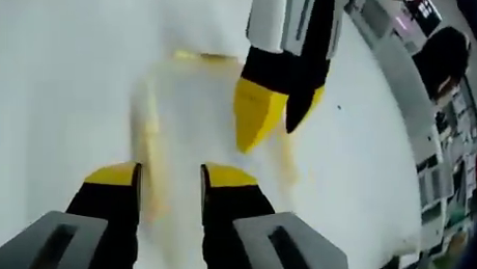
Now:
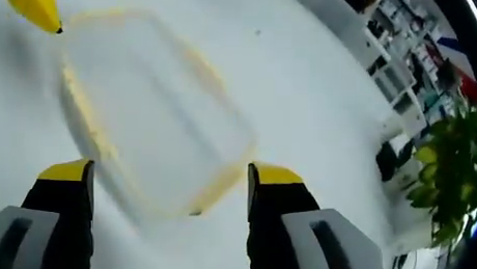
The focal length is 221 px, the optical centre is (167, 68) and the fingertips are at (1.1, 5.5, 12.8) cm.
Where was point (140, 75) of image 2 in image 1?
[221, 127]
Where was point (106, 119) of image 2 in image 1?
[173, 162]
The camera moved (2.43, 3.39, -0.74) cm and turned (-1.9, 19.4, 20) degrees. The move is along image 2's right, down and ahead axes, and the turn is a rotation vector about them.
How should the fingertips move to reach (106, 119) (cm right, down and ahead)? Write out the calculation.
Same point in image 1: (173, 162)
Lens distortion: small
Without the rotation = (173, 162) rotated by (1.9, -19.4, -20) degrees = (130, 161)
Shift in y = 161 - 119 = 42 px
Pixels from centre = 161 - 68 = 93 px
Depth = (focal length × move down - pixels from centre × move ahead) / shift = (221 × 3.39 - 93 × (-0.74)) / 42 = (749.19 - (-68.82)) / 42 = 818.01 / 42 = 19.5 cm
Right of the camera ≈ -5.7 cm
Down from the camera ≈ 4.8 cm
From the fingertips = (right, down, depth) - fingertips = (-5.7, 4.8, 19.5) - (1.1, 5.5, 12.8) = (-6.8, -0.7, 6.7) cm
If I closed now, would that point be between the fingertips? no
